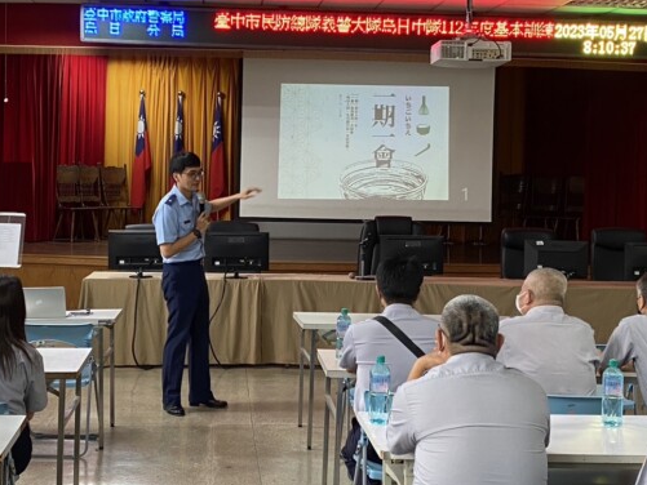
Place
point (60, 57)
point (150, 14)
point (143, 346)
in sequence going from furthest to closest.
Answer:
point (60, 57)
point (150, 14)
point (143, 346)

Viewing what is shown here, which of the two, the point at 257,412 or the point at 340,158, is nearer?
the point at 257,412

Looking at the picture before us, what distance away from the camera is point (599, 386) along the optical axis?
15.1ft

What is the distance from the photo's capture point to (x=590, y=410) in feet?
13.0

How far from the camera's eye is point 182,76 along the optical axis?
13784 millimetres

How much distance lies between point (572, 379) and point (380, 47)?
20.1ft

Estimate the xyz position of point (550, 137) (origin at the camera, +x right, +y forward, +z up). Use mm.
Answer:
(3412, 15210, 1585)

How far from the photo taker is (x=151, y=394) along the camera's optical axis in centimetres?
711

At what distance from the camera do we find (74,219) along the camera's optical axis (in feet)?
43.1

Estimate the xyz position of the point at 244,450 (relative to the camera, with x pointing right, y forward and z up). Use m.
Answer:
(-0.45, 5.77, -1.19)

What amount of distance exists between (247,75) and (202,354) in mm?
5177

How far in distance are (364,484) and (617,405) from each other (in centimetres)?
100

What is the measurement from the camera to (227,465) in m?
5.46

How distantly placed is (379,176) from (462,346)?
27.0 feet

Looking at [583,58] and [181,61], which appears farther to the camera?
[181,61]

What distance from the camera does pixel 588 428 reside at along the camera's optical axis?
11.7 ft

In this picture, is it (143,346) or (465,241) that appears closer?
(143,346)

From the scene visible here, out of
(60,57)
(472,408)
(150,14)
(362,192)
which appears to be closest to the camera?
(472,408)

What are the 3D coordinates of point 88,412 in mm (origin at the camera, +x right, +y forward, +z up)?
(-1315, 5617, -950)

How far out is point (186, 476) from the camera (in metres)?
5.22

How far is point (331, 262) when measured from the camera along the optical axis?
10457 millimetres

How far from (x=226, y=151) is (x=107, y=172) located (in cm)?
168

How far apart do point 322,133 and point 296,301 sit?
11.3ft
